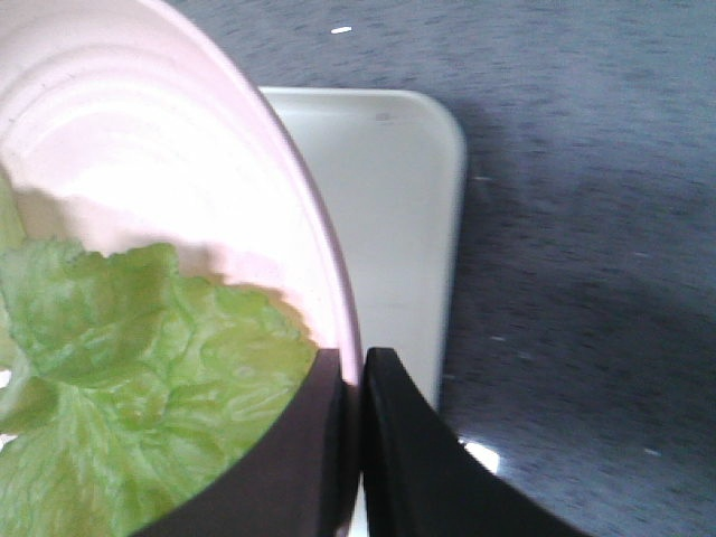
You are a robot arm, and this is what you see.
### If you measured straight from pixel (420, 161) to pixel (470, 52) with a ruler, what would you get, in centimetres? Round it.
Roughly 6 centimetres

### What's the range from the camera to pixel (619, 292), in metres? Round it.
Roughly 0.24 metres

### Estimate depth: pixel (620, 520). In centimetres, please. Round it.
Roughly 22 centimetres

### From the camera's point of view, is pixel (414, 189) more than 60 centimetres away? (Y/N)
N

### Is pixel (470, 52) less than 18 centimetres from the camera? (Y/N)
N

